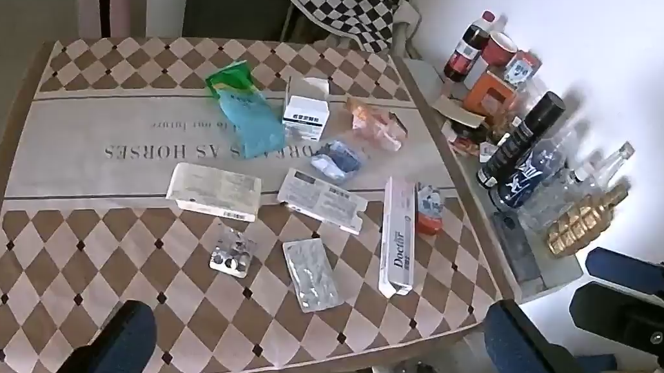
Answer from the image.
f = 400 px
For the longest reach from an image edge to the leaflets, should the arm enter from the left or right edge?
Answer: right
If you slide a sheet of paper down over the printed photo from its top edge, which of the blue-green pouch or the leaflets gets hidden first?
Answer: the blue-green pouch
